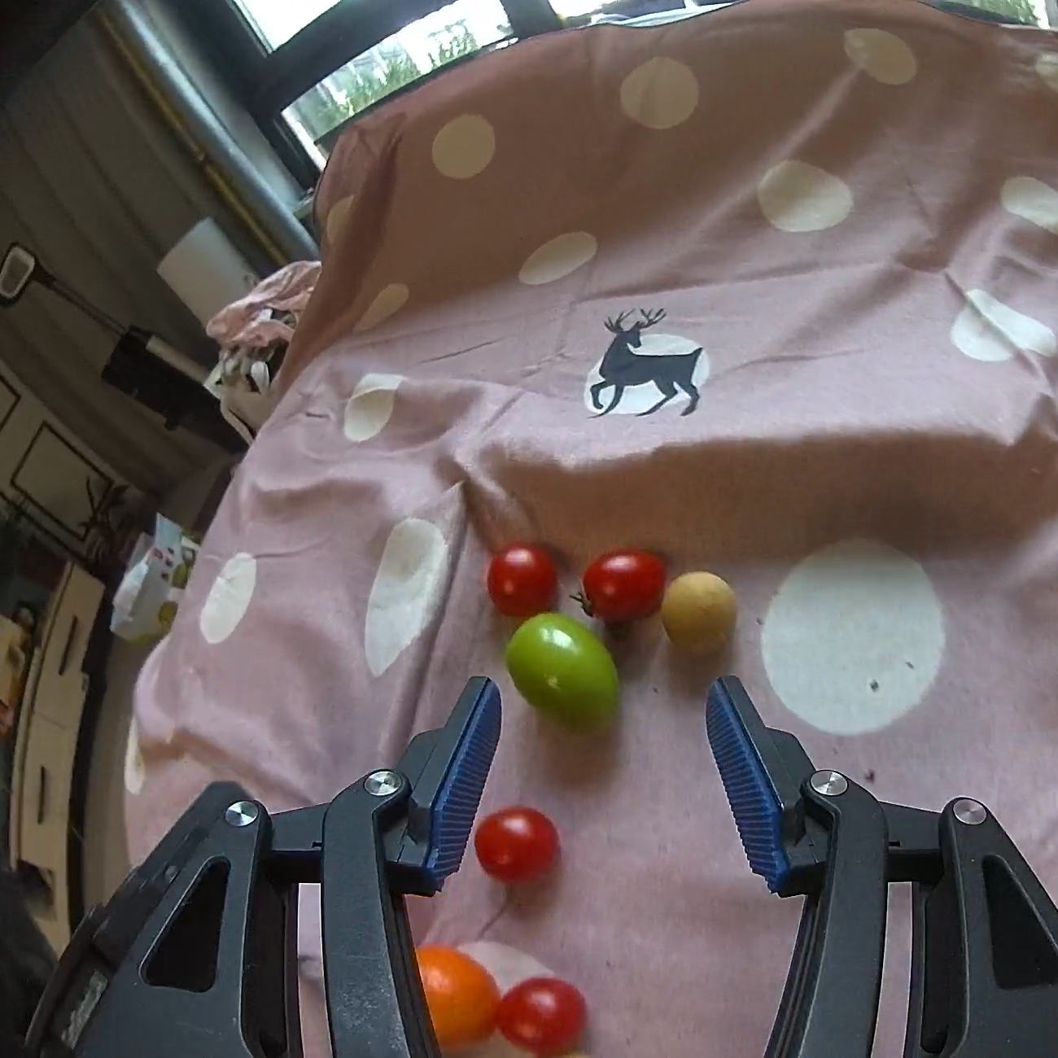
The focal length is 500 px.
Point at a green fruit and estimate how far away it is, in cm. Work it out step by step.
Location: (562, 670)
Endpoints: (510, 639), (617, 699)
Span in pixels = √((617 - 510)² + (699 - 639)²) = 123 px
Actual span ≈ 4.1 cm
Depth = focal length · actual span / span in pixels = 500 · 4.1 / 123 = 16.7 cm
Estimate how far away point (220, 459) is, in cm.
134.9
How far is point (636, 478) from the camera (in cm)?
18.7
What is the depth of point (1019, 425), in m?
0.131
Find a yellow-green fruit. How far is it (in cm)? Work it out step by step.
Location: (697, 611)
Endpoints: (698, 572), (698, 653)
Span in pixels = 653 - 572 = 81 px
Actual span ≈ 2.8 cm
Depth = focal length · actual span / span in pixels = 500 · 2.8 / 81 = 17.3 cm
